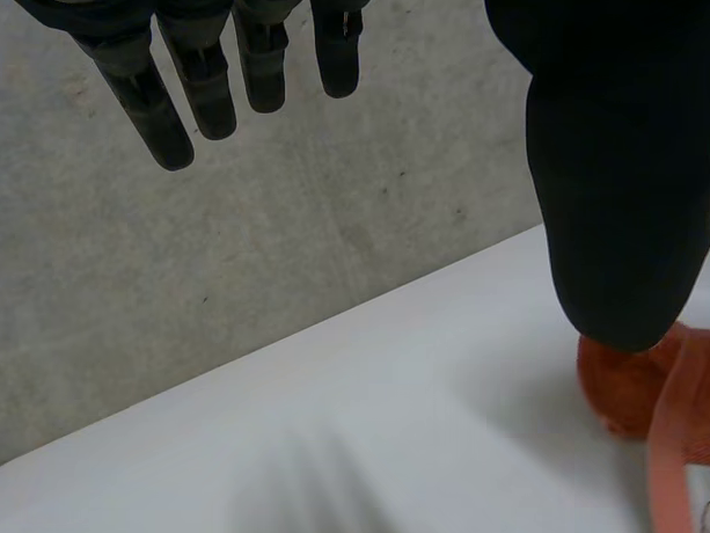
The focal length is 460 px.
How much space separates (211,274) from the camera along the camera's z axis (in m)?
0.640

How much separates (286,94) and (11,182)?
0.364 meters

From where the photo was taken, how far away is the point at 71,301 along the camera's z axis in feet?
1.927

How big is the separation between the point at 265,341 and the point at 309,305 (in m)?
0.084

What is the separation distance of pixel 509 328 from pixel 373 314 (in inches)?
8.67

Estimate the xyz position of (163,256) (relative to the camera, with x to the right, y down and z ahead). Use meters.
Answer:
(-0.260, -0.013, 0.617)

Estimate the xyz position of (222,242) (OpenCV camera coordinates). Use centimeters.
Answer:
(-18.6, -3.3, 64.0)

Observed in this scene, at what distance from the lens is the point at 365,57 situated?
0.668m

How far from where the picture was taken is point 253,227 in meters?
0.650

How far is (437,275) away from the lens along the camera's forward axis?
731mm

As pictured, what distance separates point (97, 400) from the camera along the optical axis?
0.614 meters

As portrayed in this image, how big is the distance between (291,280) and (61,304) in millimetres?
302

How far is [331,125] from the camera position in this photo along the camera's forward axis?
66.6 centimetres

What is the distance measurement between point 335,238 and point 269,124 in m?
0.188

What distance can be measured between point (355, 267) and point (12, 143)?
471 mm

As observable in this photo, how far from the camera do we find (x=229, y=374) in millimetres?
620

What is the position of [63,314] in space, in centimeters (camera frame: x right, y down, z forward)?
(-38.1, 6.3, 58.6)

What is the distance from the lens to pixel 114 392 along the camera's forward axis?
619 mm
